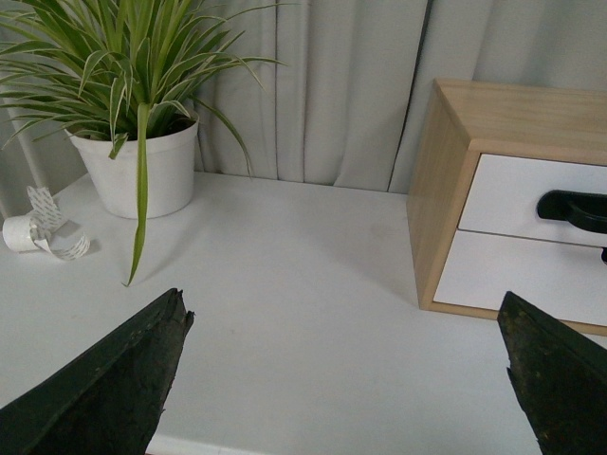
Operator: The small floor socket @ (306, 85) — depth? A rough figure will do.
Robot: There isn't a small floor socket in this view.
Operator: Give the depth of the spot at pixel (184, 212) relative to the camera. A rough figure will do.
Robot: 607 mm
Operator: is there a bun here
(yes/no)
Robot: No
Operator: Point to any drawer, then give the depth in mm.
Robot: (512, 195), 347 mm
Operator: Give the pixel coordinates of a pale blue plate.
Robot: There isn't a pale blue plate in this view.
